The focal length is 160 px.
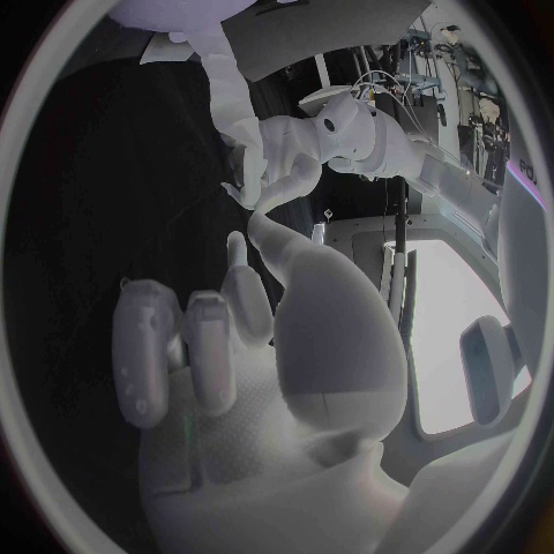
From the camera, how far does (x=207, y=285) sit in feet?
2.20

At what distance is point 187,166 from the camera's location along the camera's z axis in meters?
0.55

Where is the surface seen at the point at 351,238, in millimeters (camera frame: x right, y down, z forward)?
(1306, -510, 2353)

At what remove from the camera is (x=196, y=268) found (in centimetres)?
62.2

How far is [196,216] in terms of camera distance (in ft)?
2.03

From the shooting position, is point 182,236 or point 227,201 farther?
point 227,201

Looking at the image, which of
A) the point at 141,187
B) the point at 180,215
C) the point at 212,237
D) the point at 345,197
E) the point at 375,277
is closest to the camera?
the point at 141,187

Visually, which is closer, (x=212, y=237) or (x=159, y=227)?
(x=159, y=227)

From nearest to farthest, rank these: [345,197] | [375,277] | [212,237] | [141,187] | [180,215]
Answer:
[141,187] → [180,215] → [212,237] → [375,277] → [345,197]

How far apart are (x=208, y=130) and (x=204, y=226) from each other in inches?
16.69

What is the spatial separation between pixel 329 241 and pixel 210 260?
2.25 metres

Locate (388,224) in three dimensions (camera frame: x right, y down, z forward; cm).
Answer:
(195.1, -70.6, 213.8)

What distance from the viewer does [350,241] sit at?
232.7cm

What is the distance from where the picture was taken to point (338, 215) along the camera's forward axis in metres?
2.76

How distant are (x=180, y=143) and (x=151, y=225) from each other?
1.054ft

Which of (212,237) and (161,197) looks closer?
(161,197)

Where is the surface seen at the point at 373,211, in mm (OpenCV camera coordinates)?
(1827, -944, 2381)

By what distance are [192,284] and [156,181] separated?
0.36 meters

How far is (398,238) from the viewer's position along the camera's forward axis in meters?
0.51

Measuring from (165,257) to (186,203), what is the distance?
20.8 cm

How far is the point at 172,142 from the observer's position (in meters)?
0.47

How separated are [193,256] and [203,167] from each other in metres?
0.35

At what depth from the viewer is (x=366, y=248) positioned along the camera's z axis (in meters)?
2.07
